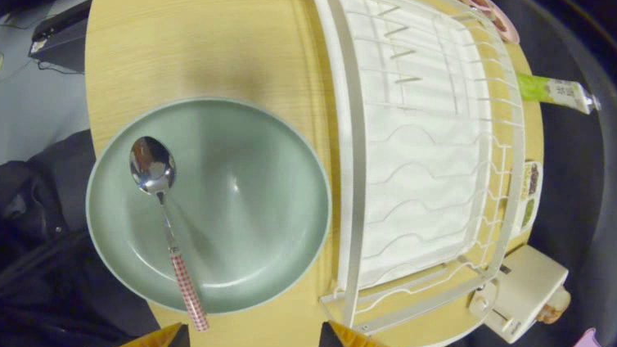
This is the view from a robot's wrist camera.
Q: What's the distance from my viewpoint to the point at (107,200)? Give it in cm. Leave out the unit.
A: 17.9
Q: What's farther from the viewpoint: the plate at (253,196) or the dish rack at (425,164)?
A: dish rack
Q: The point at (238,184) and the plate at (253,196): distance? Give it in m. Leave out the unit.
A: 0.018
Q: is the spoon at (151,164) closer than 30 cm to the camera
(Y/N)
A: Y
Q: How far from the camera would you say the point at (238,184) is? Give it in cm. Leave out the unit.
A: 22.6
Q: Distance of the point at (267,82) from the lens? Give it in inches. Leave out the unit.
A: 9.0
